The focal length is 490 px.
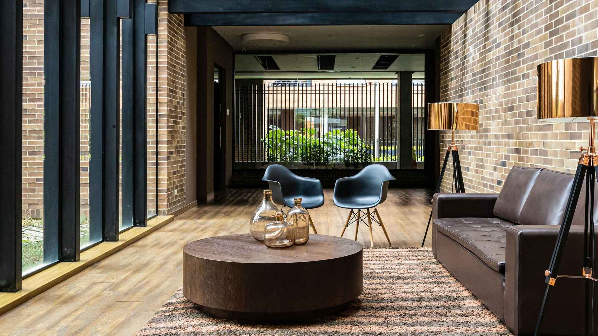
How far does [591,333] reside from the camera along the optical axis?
2.37m

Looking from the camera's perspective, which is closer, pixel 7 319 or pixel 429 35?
pixel 7 319

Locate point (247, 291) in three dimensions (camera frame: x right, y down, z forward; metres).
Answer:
(-0.28, 0.66, 2.64)

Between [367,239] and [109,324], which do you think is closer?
[109,324]

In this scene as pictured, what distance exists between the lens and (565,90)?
209cm

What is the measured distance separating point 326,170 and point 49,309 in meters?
9.19

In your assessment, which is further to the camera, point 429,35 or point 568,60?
point 429,35

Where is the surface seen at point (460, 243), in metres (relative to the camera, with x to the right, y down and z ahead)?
(1.10, 0.51, 3.35)

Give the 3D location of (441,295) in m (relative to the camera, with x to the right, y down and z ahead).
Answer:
(0.92, 0.83, 3.19)

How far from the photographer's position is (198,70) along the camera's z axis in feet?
27.0

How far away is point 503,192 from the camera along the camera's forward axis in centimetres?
398

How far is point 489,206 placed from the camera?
4102 mm

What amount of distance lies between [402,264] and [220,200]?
16.8ft

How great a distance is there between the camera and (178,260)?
13.8 feet

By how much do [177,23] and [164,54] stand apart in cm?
77

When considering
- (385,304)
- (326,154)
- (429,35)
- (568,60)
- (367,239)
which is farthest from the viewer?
(326,154)

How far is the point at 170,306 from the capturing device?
298 centimetres

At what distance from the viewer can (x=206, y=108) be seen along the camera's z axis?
8.23 metres

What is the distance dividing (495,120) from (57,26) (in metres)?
4.47

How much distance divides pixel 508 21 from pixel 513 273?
3563mm

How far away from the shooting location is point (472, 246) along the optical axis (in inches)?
121

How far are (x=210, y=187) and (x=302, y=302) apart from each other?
248 inches

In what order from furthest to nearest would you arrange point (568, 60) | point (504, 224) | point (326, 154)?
1. point (326, 154)
2. point (504, 224)
3. point (568, 60)
